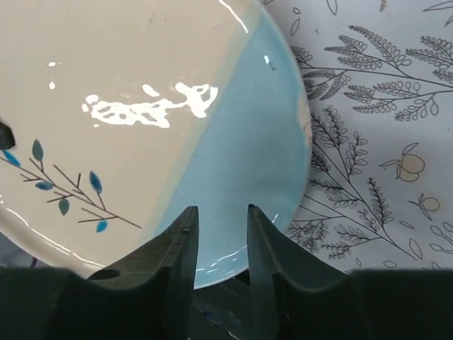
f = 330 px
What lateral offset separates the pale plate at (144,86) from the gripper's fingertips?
Left 3.8 centimetres
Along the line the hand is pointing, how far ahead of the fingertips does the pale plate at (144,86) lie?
5.0 centimetres
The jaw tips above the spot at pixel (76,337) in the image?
Yes
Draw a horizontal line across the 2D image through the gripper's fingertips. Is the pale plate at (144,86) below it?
No
